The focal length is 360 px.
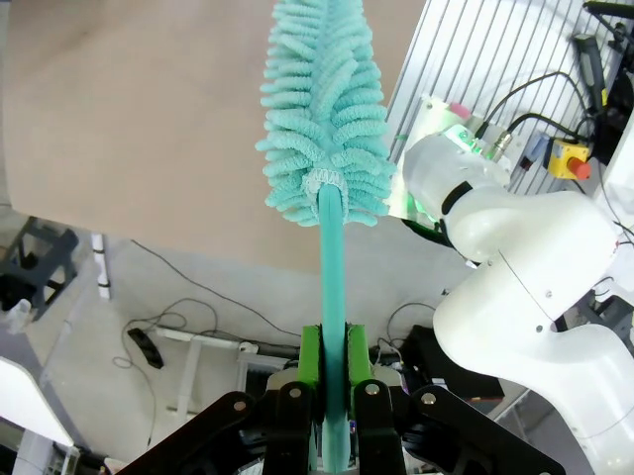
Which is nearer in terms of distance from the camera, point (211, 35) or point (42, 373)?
point (211, 35)

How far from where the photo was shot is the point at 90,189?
481 mm

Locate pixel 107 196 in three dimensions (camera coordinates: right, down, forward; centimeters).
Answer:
(-33.7, -7.5, 49.2)

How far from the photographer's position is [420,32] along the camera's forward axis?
0.508m

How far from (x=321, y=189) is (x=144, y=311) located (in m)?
1.985

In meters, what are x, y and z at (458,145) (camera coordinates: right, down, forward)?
(0.225, -0.163, 0.552)

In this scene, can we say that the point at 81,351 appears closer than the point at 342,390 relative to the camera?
No

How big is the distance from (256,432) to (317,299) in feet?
5.669

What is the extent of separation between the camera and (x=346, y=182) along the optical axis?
152 millimetres

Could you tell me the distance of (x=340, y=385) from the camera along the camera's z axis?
12.8 cm

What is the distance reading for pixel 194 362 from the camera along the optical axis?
1.820m

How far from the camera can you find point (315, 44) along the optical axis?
166 mm

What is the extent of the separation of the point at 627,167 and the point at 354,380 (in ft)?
2.596

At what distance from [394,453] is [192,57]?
464 mm

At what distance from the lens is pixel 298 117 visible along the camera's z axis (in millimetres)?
153

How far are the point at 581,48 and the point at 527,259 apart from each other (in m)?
0.511

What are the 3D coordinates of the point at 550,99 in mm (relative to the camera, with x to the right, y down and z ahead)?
(450, -286, 568)

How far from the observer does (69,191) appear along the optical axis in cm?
47.8

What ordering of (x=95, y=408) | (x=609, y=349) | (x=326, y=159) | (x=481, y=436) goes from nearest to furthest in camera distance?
1. (x=481, y=436)
2. (x=326, y=159)
3. (x=609, y=349)
4. (x=95, y=408)

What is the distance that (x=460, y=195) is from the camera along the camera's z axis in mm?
467

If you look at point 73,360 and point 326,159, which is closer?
point 326,159

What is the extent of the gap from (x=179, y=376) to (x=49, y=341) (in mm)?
1039

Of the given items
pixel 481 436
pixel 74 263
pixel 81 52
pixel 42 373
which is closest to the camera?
pixel 481 436
